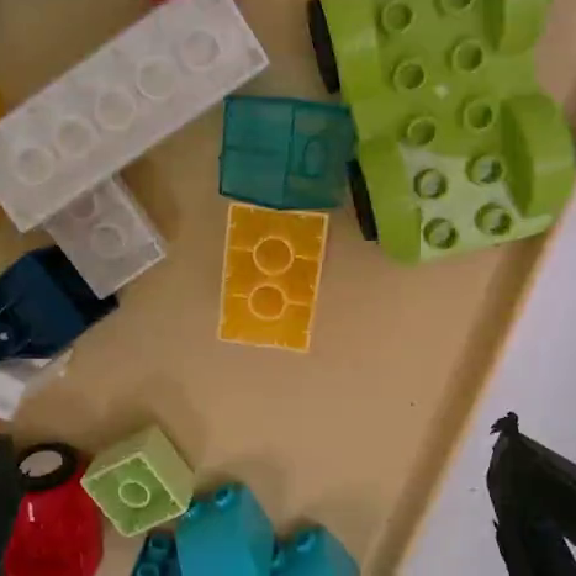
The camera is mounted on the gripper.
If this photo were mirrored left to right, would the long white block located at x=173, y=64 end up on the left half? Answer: no
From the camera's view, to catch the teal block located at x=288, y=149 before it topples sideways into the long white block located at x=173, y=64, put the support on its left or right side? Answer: left
